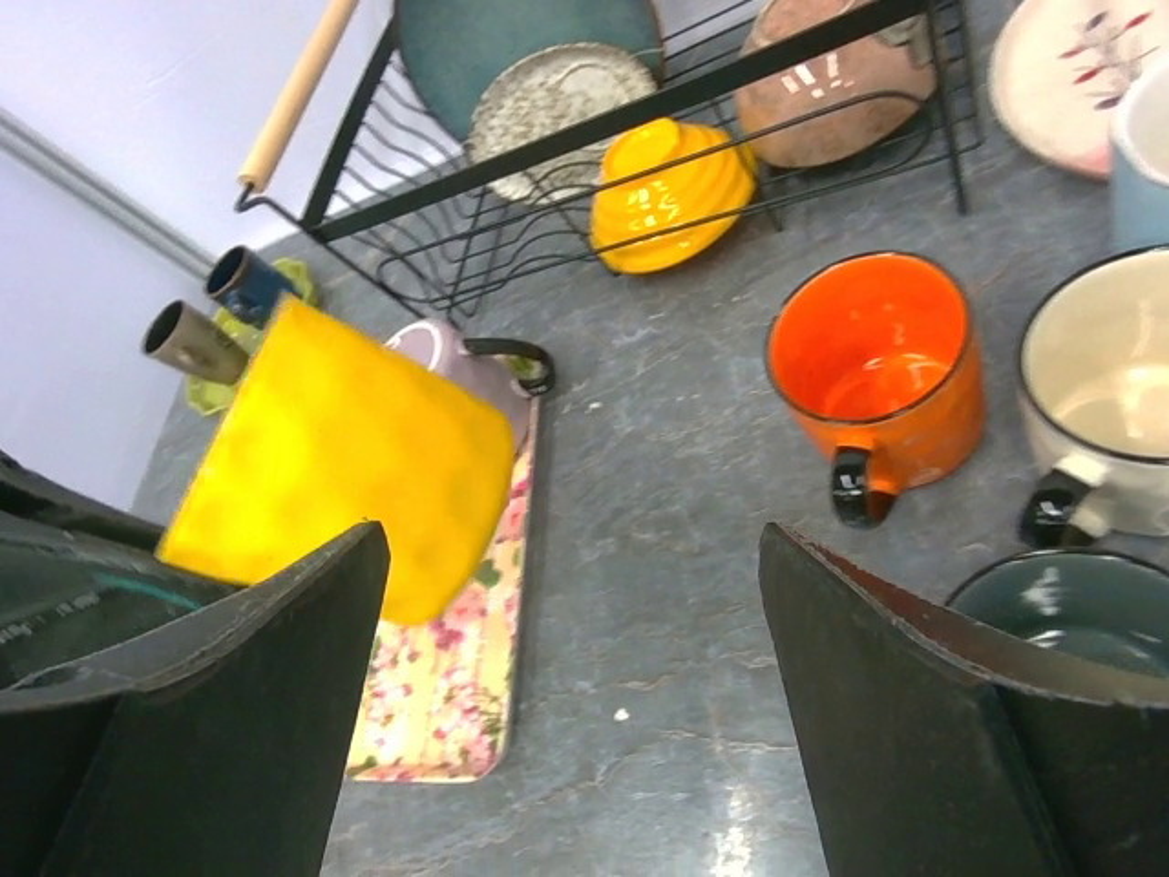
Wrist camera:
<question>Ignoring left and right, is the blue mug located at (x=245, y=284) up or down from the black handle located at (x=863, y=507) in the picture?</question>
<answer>Up.</answer>
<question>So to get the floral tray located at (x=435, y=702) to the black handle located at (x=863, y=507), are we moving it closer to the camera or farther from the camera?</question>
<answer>Closer.</answer>
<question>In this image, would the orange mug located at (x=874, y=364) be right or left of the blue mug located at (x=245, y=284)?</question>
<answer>Right.</answer>
